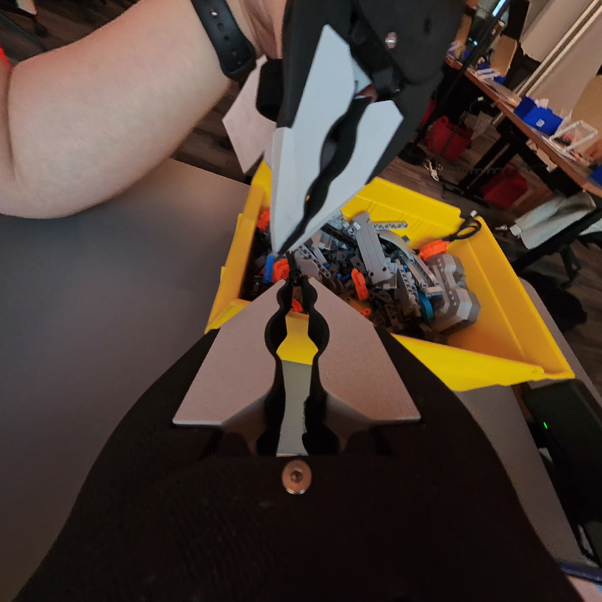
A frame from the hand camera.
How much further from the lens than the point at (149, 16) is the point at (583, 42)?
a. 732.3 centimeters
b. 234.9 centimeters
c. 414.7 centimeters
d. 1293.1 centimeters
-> c.
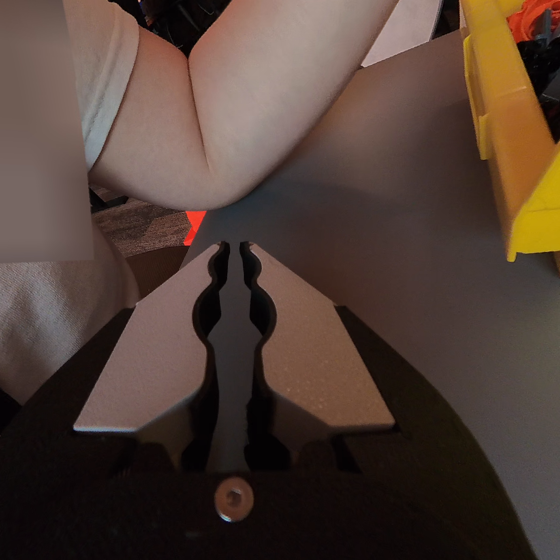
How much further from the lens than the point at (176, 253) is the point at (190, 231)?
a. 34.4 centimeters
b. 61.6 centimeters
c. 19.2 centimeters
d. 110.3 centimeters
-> d.
